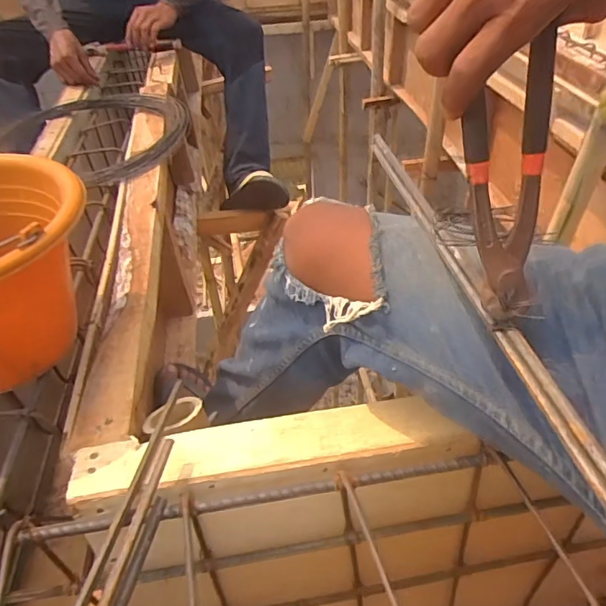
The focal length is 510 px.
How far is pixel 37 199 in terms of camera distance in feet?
1.76

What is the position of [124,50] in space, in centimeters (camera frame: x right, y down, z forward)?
(-46.0, -65.1, 131.1)

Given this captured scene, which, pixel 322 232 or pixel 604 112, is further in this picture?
pixel 604 112

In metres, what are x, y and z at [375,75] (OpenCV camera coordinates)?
(0.374, -1.175, 2.638)

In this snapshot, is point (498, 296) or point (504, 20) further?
point (498, 296)

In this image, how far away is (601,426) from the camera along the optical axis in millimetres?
318

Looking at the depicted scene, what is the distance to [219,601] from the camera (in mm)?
587

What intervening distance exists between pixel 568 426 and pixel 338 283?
22.2cm

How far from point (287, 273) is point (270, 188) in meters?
0.81

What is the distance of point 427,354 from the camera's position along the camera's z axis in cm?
40.1

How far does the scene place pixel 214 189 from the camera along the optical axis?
2340mm

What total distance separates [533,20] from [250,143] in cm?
119.1

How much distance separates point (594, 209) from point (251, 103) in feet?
3.04

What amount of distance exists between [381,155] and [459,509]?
380 millimetres

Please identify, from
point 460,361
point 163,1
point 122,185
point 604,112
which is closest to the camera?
point 460,361

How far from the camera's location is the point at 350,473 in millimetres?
460

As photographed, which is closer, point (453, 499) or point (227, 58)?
point (453, 499)

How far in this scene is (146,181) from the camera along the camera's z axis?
2.662 feet

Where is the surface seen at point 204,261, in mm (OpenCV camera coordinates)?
(-468, -197, 2425)

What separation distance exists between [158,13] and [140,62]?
0.498ft

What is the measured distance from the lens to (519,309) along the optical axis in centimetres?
33.1

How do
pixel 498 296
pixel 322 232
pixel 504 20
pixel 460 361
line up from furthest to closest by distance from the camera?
pixel 322 232 > pixel 460 361 > pixel 498 296 > pixel 504 20

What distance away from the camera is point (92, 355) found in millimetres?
561
